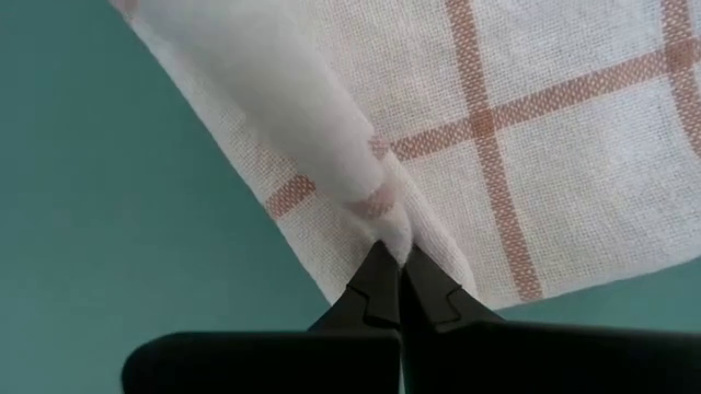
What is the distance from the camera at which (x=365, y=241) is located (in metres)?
0.114

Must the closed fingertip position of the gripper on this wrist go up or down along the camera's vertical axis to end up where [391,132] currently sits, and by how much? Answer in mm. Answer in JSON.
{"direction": "up", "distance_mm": 39}

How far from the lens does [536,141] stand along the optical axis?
4.27 inches

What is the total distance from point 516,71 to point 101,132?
0.140 metres

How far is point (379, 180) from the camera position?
4.30 inches

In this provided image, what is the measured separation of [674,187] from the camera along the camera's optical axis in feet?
0.347

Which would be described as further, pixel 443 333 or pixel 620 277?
pixel 620 277

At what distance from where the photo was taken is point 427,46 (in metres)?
0.106

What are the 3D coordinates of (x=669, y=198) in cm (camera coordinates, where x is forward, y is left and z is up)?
(10.6, -9.7, 0.0)

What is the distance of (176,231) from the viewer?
128mm

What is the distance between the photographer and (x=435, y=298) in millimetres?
69

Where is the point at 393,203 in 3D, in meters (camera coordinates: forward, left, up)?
(0.109, -0.013, -0.001)

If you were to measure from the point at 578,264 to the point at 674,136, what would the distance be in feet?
0.153

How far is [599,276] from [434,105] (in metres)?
0.076

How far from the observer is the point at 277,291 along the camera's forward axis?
0.130m

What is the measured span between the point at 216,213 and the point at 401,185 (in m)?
0.067

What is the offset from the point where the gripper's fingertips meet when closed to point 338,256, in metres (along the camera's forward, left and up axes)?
(0.008, 0.015, -0.001)

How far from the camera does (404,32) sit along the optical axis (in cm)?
10.6

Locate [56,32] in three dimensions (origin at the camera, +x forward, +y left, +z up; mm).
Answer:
(120, 101, 57)

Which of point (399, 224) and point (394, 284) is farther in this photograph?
point (399, 224)

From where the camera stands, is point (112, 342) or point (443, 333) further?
point (112, 342)

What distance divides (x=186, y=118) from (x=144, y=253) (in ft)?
0.171

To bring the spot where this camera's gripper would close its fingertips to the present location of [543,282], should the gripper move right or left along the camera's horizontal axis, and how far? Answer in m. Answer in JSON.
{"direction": "right", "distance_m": 0.052}

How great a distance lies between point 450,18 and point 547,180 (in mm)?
57

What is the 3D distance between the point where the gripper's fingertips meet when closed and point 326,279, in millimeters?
23
